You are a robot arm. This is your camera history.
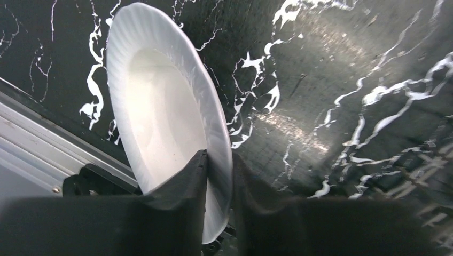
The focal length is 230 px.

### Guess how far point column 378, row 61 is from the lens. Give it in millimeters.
193 mm.

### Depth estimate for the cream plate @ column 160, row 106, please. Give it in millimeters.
182 mm.

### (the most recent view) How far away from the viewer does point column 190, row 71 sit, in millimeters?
122 mm.

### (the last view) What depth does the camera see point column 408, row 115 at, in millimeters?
205 mm.

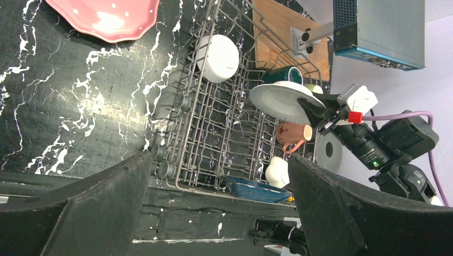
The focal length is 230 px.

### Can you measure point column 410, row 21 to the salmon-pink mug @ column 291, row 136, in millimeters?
416 mm.

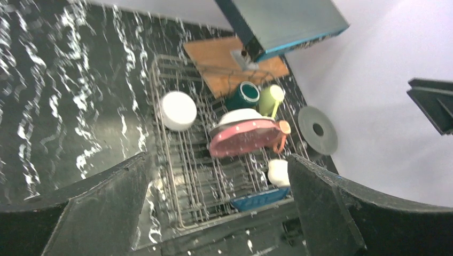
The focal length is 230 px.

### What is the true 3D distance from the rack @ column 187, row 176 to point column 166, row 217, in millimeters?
111 mm.

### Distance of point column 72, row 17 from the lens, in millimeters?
635 mm.

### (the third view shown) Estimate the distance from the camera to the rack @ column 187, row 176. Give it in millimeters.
594 mm.

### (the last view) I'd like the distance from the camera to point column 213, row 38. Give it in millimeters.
889 mm.

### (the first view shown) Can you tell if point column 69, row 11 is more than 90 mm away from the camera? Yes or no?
Yes.

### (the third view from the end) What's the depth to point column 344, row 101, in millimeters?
209 mm.

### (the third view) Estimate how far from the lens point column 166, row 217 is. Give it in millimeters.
533 mm.

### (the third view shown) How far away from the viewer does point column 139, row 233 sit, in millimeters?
493 mm.

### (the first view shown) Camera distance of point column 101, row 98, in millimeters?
246 mm.

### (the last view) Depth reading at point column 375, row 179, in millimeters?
800 mm.

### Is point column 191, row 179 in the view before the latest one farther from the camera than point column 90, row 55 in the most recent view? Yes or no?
No.

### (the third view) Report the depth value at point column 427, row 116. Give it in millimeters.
350 mm.

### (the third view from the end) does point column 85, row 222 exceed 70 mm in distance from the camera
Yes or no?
No.

